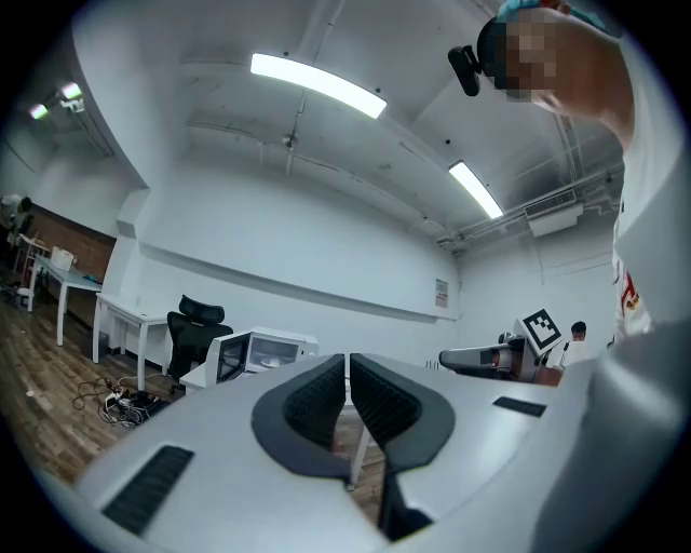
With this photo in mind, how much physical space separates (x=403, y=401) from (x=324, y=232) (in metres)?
2.280

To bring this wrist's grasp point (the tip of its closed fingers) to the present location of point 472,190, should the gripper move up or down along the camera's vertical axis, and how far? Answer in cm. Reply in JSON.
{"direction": "up", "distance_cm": 109.3}

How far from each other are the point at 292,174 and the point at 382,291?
2264 millimetres

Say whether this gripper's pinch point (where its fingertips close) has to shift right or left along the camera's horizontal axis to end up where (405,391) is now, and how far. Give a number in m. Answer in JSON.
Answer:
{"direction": "right", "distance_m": 0.019}

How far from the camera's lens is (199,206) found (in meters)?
1.577

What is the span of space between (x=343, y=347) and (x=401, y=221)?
240.2cm

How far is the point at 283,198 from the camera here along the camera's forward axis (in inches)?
81.37

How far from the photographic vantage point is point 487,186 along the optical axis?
189.0 cm

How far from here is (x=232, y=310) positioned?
1.708 metres

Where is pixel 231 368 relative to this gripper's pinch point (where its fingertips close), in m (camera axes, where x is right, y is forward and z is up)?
(-0.551, 0.515, -0.394)

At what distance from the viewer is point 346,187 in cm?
239.3

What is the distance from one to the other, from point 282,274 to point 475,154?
3.005m

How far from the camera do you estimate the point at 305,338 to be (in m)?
1.020

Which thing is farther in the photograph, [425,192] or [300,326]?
[425,192]

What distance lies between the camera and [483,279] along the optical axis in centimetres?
280.2

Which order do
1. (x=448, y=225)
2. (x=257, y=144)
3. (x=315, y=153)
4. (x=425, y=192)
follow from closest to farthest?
1. (x=257, y=144)
2. (x=315, y=153)
3. (x=425, y=192)
4. (x=448, y=225)

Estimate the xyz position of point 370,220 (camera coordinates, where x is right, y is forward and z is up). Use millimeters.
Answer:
(427, 2602, 912)

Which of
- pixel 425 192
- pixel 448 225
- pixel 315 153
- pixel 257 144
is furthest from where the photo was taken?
pixel 448 225

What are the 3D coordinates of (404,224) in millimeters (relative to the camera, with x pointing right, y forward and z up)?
(1129, 2926, 987)

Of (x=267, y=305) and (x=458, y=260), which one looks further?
(x=458, y=260)

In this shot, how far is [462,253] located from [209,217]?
4.796 m

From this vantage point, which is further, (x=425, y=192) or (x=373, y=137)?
(x=425, y=192)

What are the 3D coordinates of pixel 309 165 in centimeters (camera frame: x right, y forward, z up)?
(-51.5, 206.6, 159.2)

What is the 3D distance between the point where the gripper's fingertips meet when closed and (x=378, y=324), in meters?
2.517

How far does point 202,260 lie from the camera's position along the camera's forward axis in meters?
1.540

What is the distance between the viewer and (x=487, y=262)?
277.6cm

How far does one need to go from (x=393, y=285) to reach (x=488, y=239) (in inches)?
96.32
